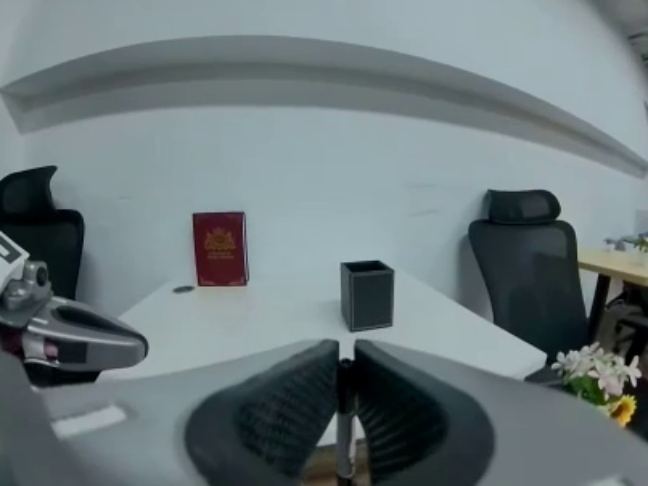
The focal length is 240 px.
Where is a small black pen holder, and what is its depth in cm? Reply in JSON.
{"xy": [369, 284], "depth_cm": 42.8}
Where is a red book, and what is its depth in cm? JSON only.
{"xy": [219, 235], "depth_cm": 66.3}
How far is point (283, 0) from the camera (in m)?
0.569
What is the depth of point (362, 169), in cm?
83.2
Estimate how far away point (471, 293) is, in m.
1.007
